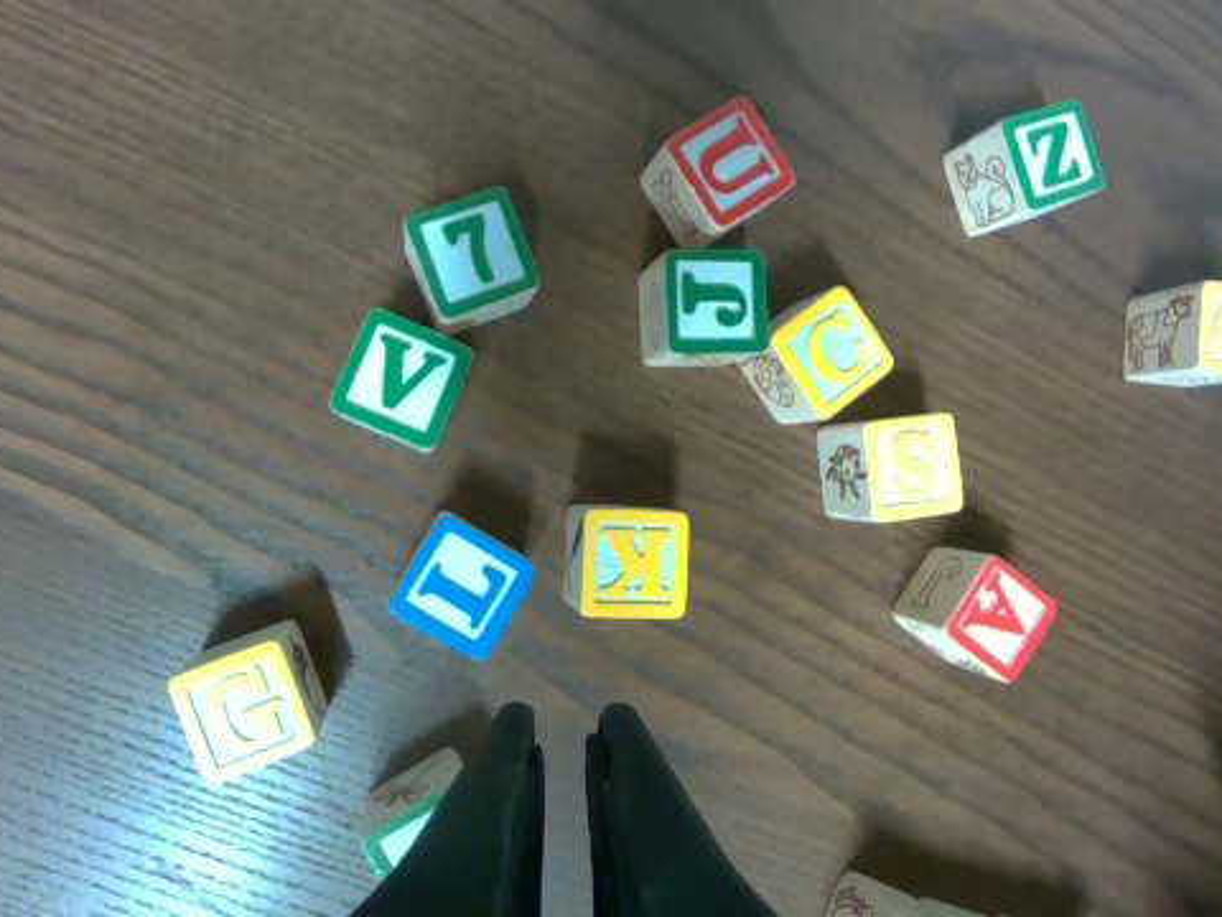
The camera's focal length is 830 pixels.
To centre the green-framed cube at (395, 393), which direction would be counterproductive to pan, right or left? Answer: right
If you were moving the green-framed cube at (395, 393) instead, would you move it right or left, as the camera sees it, to put it dead centre? Answer: right
